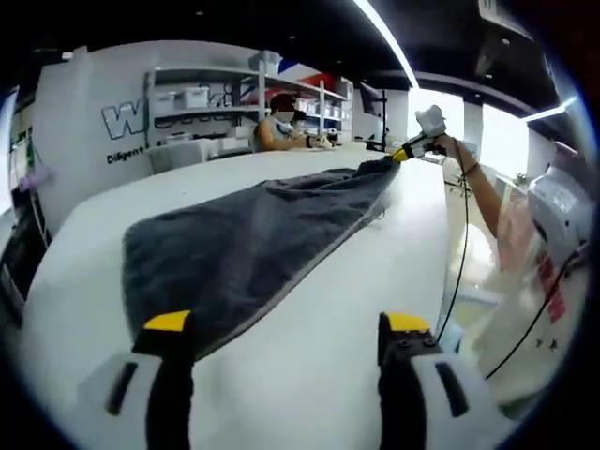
Is distance camera to pixel x=425, y=319 smaller than 30 centimeters?
Yes
Pixel x=215, y=300 or pixel x=204, y=355: which one is nearer the camera? Use a full sentence.
Of the two, pixel x=215, y=300 and pixel x=204, y=355, the one nearest the camera is pixel x=204, y=355.
Depth reading at pixel x=367, y=235? Use a full sentence.
The distance between the lens and pixel x=367, y=235 is 28.8 centimeters.
Can you estimate how far pixel x=367, y=235 is from pixel x=425, y=319? Use a full sentence.
The straight-line distance between pixel x=425, y=319 and pixel x=367, y=235 is 16.4 centimeters.
